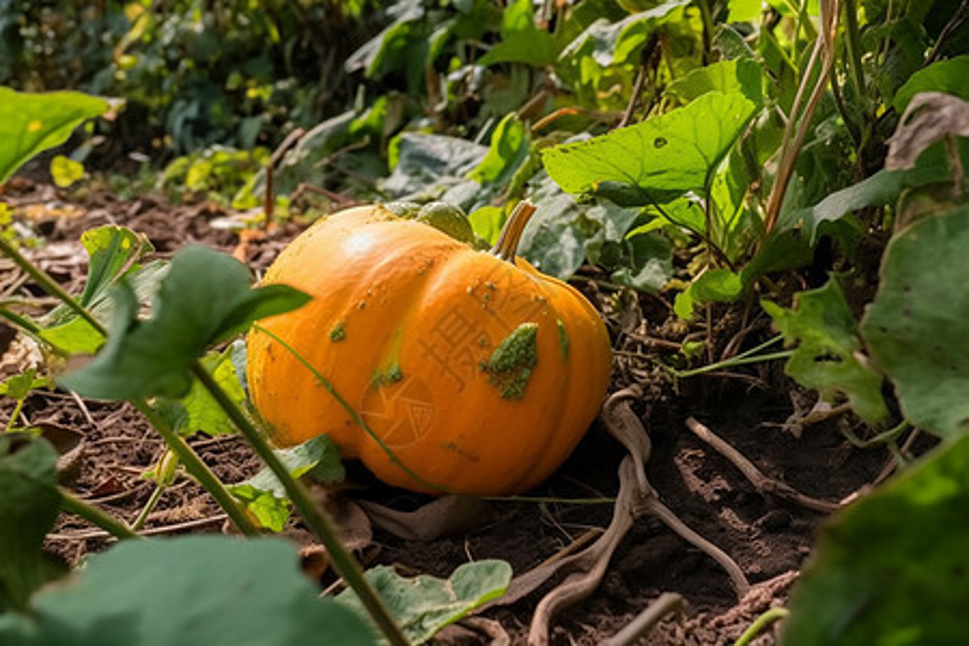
Q: distance the pumpkin stem at (513, 231) and the pumpkin at (429, 354)
Answer in cm. No need to be exact. Write numbers in words.
A: Sixteen centimetres.
Q: distance the green leaf at (177, 326) and the surface at (468, 289)
Answer in cm. No need to be exact. Write numbers in words.
A: Forty-six centimetres.
Q: distance the surface at (672, 535) and the surface at (537, 242)
Answer in cm. No need to be exact. Write numbers in words.
A: Forty-one centimetres.
Q: How much distance separates the camera from the surface at (672, 535) in cm? No need to be exact. Write numbers in words.
A: One hundred thirty centimetres.
Q: Which is farther away in this picture, the pumpkin at (429, 354) or the green leaf at (177, 326)?
A: The pumpkin.
Q: What depth would a depth sensor at the camera report for the pumpkin stem at (513, 231) in cm? No need to be exact. Write numbers in words.
A: One hundred forty-four centimetres.
